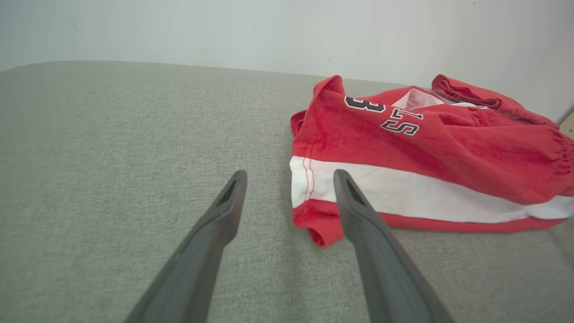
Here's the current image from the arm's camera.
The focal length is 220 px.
1. What's nearer the camera in this picture, the surface at (171, 134) or the surface at (311, 31)?
surface at (171, 134)
2. What's nearer the camera in this picture, the surface at (132, 280) or the surface at (261, 218)?
surface at (132, 280)
3. What's nearer the camera in this picture, the surface at (78, 197) or the surface at (463, 241)?
surface at (78, 197)
4. For this image, determine the depth of the surface at (118, 79). In millimetres, please. No need to be exact. Digits only.
275
5. How far is the surface at (463, 241) away from the surface at (311, 31) (millimetres)? No need to be exact. Digits only.
518
6. Distance from the surface at (171, 134) to the surface at (132, 280) (millimetres)? No need to be exact. Digits only.
122
